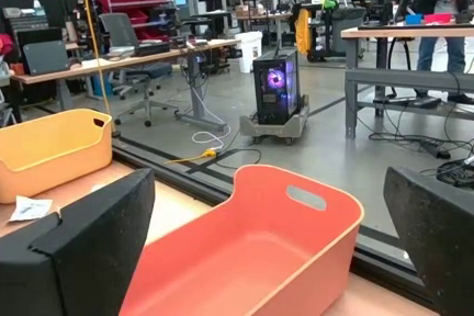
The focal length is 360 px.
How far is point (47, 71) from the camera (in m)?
2.10
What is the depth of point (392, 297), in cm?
29.6
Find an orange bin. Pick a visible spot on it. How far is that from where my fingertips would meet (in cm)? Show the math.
Where the fingertips would meet: at (268, 181), depth ≈ 10.9 cm
Orange bin: at (256, 260), depth ≈ 34.8 cm
Ahead = object depth − fingertip depth = 34.8 − 10.9 = 23.9 cm
Right of the fingertips ≈ 1.1 cm
Down from the fingertips ≈ 11.9 cm
Straight-line distance = √(ahead² + right² + down²) = √(23.9² + 1.1² + 11.9²) = 26.7 cm
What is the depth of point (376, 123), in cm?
273.2
